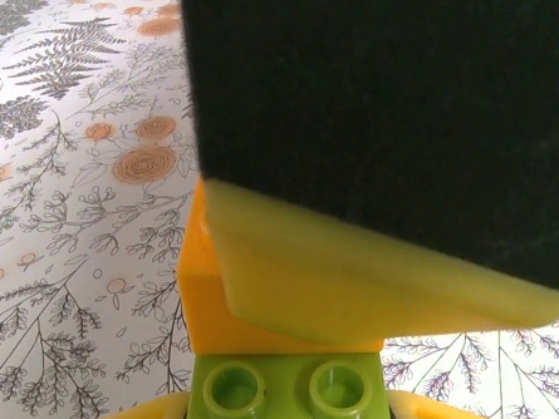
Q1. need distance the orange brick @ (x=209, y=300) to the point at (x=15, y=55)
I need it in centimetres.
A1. roughly 45.3 cm

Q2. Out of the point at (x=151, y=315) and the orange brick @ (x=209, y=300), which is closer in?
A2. the orange brick @ (x=209, y=300)

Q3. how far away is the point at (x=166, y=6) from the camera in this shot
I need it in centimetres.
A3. roughly 50.3 cm

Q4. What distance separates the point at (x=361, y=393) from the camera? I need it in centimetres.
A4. roughly 7.4 cm

